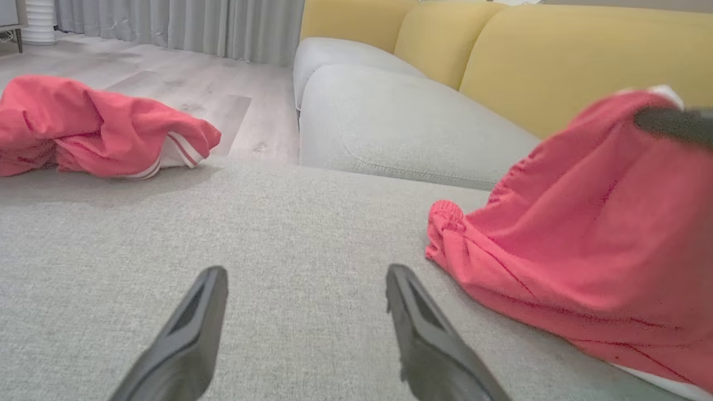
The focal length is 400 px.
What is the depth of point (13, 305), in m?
0.221
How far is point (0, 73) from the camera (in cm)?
199.1
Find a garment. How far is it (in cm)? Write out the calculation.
Position in the image: (106, 134)
Endpoints: (28, 75), (39, 167)
Apparent size = √((39 − 28)² + (167 − 75)²) = 93 px
Real size ≈ 7.8 cm
Depth = focal length × real size ÷ apparent size = 400 × 7.8 ÷ 93 = 33.5 cm
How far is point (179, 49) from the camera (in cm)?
348.2
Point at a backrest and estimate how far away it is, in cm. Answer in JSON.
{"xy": [557, 54], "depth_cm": 103.3}
